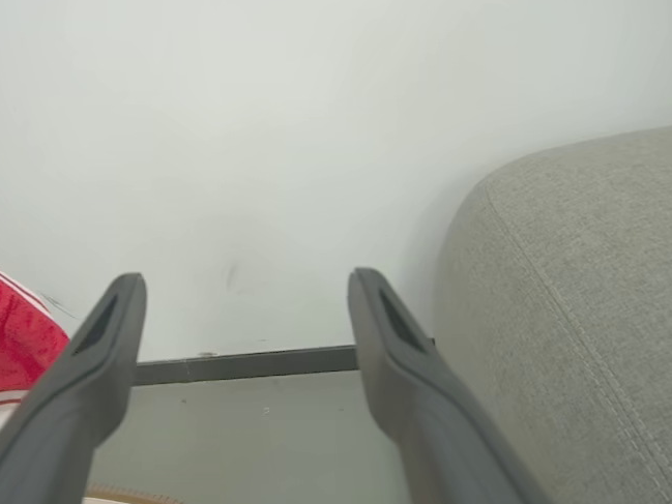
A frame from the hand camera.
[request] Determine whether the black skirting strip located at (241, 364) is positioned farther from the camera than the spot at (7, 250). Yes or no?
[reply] yes
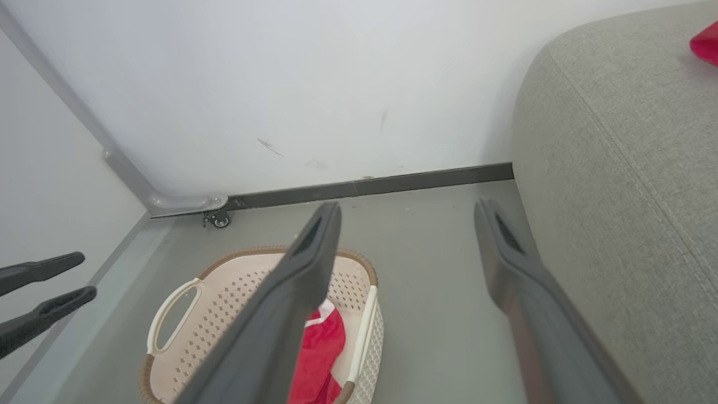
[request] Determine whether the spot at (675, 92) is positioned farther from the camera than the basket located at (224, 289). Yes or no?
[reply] no
